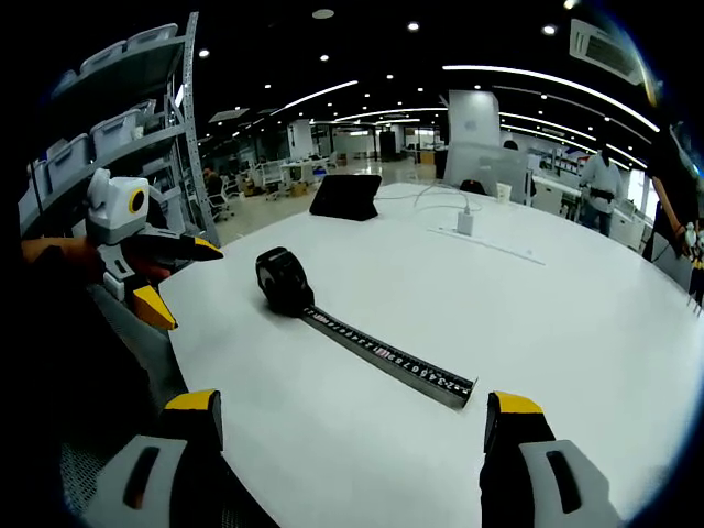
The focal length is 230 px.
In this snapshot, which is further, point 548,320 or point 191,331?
point 191,331

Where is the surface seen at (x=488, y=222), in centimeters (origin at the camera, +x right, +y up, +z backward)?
(39.5, 16.8, -58.7)

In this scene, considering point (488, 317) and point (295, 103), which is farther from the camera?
point (295, 103)

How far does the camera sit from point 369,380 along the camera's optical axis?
0.222 m

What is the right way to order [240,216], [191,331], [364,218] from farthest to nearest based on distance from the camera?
[240,216], [364,218], [191,331]

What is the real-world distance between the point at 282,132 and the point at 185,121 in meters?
5.057

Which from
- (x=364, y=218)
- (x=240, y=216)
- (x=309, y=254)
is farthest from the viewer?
(x=240, y=216)

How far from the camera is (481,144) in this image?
93.6 centimetres

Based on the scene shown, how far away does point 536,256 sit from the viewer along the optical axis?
41.0 cm

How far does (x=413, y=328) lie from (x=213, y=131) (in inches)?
250.57

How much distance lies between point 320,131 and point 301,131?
449 millimetres

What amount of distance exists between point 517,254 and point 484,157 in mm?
833

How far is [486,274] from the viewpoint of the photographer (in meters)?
0.365

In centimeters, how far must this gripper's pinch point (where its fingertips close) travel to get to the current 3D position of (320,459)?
9.9

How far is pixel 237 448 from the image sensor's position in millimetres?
156

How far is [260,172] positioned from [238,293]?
16.813 ft

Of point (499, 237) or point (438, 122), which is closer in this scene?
point (499, 237)

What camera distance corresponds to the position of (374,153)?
4714 millimetres

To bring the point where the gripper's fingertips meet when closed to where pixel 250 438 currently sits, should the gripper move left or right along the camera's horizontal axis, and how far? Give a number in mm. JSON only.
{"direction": "left", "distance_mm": 102}

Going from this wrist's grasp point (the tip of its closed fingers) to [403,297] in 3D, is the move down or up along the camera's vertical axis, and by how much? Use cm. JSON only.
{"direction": "up", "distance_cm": 3.6}

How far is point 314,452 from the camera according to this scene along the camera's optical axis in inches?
6.24

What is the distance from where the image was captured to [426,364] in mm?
218

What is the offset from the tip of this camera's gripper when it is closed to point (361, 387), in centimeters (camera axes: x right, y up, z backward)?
(0.3, -4.5, -8.9)

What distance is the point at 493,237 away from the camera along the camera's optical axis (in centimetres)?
49.9

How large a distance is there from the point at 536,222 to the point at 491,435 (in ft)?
2.668

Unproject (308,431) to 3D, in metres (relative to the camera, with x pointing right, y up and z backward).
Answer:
(-0.041, -0.138, -0.177)

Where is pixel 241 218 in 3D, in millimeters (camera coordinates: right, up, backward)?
(-1853, 1015, -3424)
